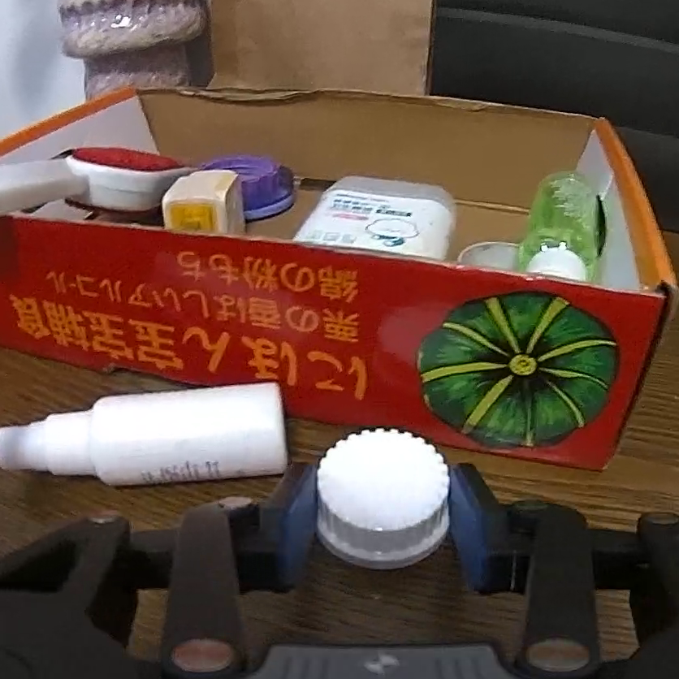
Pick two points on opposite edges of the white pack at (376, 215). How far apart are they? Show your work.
Physical size ≈ 6.0 cm
Edges: (315, 206), (455, 227)
Apparent size = √((455 - 315)² + (227 - 206)²) = 142 px
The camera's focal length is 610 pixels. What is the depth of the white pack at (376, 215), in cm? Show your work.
Distance = focal length × physical size / apparent size = 610 × 6.0 / 142 = 25.8 cm
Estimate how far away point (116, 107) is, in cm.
36.5
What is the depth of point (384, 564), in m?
0.130
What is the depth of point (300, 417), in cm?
20.7
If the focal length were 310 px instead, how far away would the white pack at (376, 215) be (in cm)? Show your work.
Distance = focal length × physical size / apparent size = 310 × 6.0 / 142 = 13.1 cm
